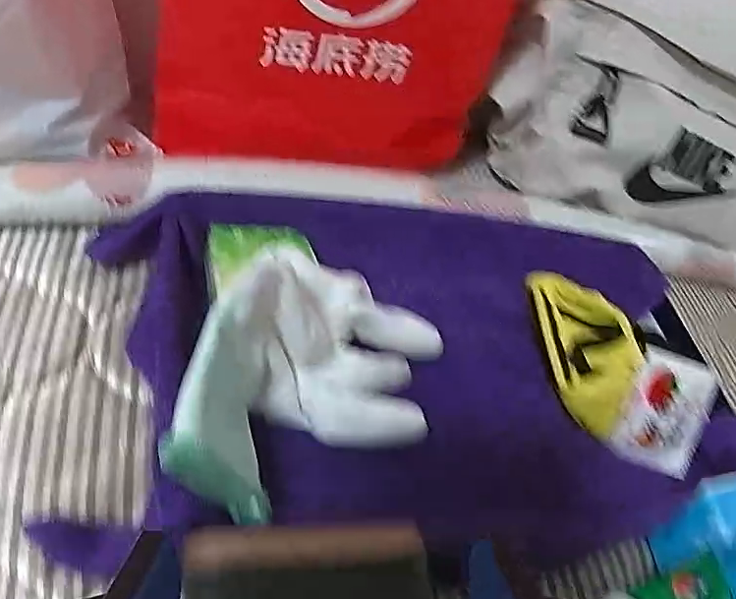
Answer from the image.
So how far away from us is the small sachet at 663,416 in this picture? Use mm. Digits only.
307
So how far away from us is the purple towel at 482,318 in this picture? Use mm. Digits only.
360
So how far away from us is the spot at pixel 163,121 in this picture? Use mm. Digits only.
384
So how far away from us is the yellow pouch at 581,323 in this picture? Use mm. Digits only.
357
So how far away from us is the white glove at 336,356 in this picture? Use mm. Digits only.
267
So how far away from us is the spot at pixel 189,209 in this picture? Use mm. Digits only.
310
